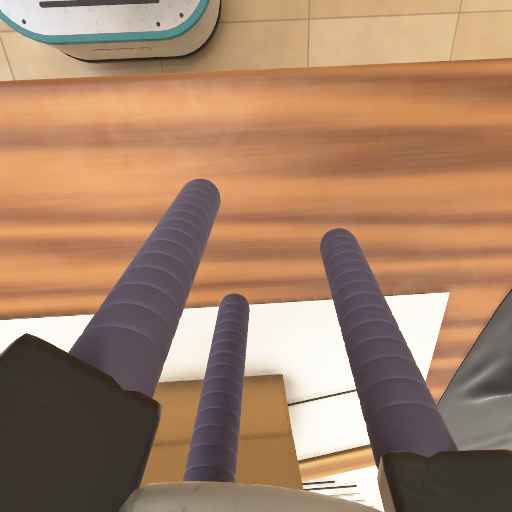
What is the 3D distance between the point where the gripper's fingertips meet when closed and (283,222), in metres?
0.17

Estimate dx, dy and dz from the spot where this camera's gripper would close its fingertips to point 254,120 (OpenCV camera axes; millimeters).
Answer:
(-3, -121, 119)

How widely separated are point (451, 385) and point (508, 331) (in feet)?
0.36

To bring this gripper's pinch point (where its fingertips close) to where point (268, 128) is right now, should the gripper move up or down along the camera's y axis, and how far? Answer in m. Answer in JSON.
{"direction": "up", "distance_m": 0.115}

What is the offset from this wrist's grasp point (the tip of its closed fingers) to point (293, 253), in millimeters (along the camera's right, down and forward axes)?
(41, 2, 175)

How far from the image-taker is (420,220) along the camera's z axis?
1.007ft

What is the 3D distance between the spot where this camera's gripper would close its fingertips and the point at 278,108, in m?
0.18

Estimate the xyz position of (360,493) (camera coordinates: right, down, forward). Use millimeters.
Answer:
(191, 433, 511)

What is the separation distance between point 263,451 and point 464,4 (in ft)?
4.08

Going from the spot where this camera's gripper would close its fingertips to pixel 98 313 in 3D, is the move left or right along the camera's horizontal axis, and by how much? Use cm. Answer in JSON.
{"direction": "left", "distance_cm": 3.2}

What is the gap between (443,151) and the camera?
0.913ft

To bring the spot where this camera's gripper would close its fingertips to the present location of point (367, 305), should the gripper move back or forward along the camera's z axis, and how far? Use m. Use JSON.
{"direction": "back", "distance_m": 0.054}

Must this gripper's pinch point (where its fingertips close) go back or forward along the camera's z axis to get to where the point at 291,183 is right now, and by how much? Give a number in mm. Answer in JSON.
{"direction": "forward", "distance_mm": 144}

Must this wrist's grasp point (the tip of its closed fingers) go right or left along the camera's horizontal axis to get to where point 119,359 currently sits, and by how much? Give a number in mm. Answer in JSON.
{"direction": "left", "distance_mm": 24}

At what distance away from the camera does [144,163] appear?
0.27 meters

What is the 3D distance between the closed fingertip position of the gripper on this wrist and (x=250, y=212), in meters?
0.16

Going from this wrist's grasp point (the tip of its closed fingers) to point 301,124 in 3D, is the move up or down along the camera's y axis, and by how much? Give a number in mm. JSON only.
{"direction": "up", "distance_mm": 119}

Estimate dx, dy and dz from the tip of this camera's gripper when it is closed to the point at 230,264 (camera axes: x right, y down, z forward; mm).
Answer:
(-30, 14, 178)

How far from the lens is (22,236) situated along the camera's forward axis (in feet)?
0.97

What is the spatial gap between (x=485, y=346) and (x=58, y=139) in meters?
0.56
